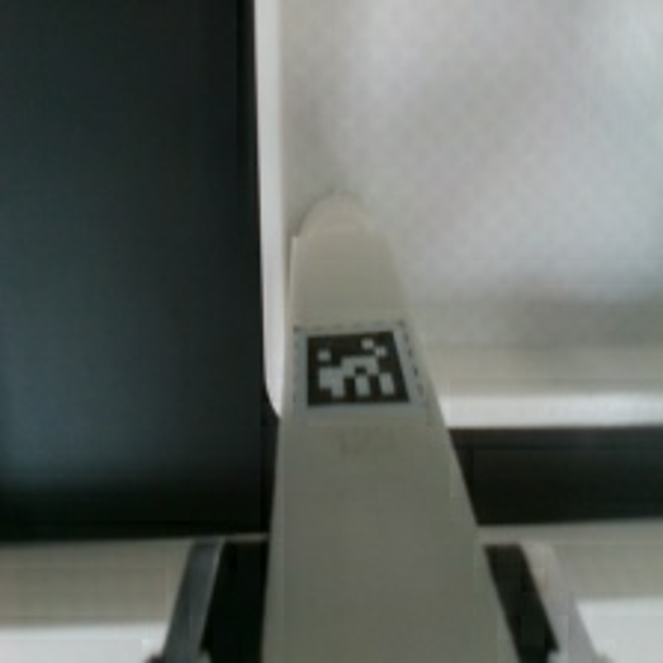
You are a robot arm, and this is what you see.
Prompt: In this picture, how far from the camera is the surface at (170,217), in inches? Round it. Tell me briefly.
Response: Maybe 7in.

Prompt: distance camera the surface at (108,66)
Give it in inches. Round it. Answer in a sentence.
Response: The camera is 6in from the surface at (108,66).

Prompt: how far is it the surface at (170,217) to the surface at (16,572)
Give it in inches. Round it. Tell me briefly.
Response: About 4in.

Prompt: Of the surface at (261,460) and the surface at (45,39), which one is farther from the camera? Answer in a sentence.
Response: I'd go with the surface at (261,460).

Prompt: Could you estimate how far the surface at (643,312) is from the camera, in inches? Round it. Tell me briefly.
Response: 7in or so.

